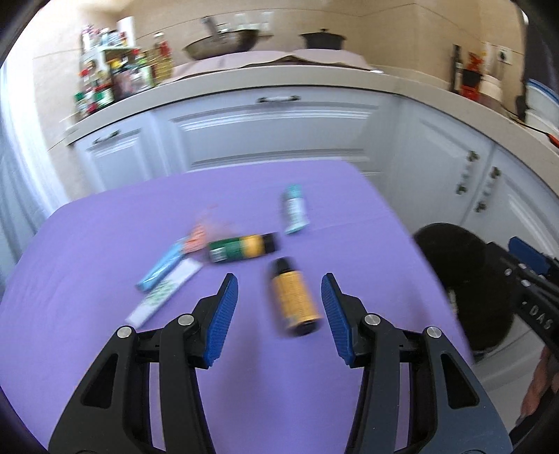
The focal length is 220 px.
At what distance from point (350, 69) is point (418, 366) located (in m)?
0.679

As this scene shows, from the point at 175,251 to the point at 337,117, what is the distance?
610mm

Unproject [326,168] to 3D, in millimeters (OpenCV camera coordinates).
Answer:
(77, -98, 355)

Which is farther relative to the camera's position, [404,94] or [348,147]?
[348,147]

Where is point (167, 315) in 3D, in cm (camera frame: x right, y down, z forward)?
(-10.6, 8.3, 16.8)

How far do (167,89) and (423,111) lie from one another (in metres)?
0.749

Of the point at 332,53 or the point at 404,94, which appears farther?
the point at 332,53

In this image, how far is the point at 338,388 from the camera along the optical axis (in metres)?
0.120

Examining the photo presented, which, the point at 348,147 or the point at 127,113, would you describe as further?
the point at 348,147

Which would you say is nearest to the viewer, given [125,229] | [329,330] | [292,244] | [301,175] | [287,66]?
[329,330]

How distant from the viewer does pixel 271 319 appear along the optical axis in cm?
16.8

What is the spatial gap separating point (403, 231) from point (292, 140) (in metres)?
0.506

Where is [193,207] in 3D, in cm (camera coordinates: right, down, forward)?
(-12.5, -2.6, 29.0)

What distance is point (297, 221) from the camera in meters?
0.243

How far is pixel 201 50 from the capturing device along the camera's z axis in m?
0.550

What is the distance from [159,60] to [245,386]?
1055 millimetres

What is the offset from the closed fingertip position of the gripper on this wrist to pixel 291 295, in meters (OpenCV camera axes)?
(0.009, 0.020, 0.033)

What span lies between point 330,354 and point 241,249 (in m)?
0.125

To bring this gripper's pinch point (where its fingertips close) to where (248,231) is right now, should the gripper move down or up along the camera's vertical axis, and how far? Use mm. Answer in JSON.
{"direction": "up", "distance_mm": 29}

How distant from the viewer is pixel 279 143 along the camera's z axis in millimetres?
648

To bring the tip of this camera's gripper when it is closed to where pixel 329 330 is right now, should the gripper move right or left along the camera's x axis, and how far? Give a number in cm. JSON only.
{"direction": "right", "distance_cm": 4.0}

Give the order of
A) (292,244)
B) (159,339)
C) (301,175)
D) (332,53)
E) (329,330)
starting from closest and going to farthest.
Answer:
(159,339) < (329,330) < (292,244) < (301,175) < (332,53)

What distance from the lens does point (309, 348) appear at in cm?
14.7

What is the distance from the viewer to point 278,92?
1.745ft

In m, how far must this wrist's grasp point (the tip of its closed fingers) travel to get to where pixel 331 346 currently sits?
0.073

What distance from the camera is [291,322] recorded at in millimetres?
147

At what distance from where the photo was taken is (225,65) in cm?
50.6
